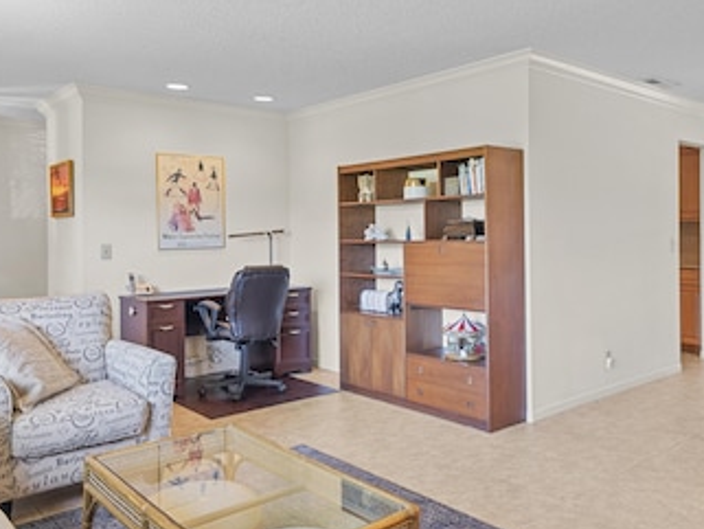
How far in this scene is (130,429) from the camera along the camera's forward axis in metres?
3.24

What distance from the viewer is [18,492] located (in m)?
3.00

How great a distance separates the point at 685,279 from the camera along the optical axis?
6364 mm

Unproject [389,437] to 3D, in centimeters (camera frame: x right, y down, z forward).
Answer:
(24, 104, 405)

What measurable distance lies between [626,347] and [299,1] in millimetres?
3565

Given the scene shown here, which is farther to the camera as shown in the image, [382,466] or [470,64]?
[470,64]

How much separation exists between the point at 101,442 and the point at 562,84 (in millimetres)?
3541

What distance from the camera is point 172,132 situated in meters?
5.58

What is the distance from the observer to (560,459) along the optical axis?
361 centimetres

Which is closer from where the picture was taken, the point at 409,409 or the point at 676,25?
the point at 676,25

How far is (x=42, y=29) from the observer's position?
3673 millimetres

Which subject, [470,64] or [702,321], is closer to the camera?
[470,64]

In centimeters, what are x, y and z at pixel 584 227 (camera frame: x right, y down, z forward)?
(168, -27, 465)

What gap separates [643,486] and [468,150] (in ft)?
7.08

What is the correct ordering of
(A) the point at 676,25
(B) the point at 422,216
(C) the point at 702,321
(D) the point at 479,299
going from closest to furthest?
(A) the point at 676,25, (D) the point at 479,299, (B) the point at 422,216, (C) the point at 702,321

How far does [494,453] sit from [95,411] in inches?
83.2

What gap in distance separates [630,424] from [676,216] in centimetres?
215

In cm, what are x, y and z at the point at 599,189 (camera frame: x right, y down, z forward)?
(183, -55, 474)

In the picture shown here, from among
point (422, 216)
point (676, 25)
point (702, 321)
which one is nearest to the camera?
point (676, 25)

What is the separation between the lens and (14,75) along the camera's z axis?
4.76 meters

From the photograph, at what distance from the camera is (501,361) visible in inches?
165

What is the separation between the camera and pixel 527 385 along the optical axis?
14.3 ft

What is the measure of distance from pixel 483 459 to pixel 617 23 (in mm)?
2509
